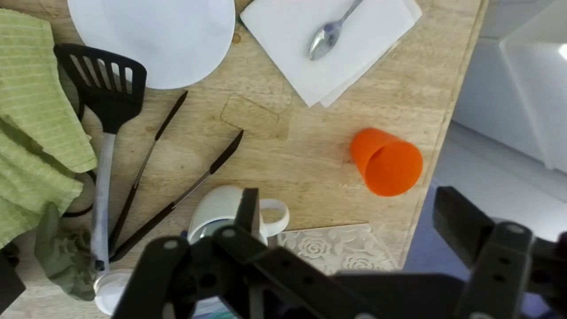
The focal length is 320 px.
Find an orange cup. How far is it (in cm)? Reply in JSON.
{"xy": [387, 161], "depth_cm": 44.3}
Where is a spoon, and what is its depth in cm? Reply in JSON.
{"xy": [325, 40], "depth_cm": 39.3}
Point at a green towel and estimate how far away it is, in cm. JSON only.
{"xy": [36, 111], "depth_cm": 35.2}
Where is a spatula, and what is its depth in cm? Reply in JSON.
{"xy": [113, 97], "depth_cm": 38.2}
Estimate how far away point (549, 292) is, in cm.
11.4
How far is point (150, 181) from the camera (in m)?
0.447
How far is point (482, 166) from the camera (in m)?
0.926
